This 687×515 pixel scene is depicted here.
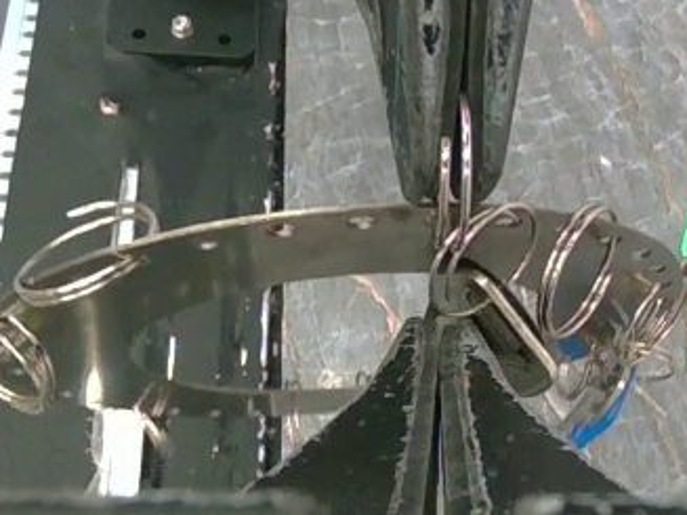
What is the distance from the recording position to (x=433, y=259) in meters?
0.140

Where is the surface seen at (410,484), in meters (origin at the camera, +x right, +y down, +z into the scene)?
(0.006, 0.021, 0.083)

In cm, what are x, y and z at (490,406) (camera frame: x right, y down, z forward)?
(1.7, 1.7, 10.2)

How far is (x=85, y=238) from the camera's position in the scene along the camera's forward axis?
1.328 feet

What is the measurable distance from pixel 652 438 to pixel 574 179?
5.16 inches

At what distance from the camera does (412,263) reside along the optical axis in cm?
14.4

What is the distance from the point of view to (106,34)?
1.468 feet

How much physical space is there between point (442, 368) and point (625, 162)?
36.0 centimetres

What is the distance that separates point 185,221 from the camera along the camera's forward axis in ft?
1.370

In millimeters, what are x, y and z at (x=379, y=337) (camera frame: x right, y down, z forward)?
(17, 35, 404)

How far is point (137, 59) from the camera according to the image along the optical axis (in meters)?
0.443

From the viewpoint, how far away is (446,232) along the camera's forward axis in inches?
5.40

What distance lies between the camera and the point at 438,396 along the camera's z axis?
11.2cm

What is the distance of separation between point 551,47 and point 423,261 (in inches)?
14.30

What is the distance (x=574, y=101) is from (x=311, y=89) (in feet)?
0.445

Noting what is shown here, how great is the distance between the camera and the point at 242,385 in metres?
0.388

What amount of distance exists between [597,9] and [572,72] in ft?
0.158

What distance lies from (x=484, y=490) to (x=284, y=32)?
41.2cm
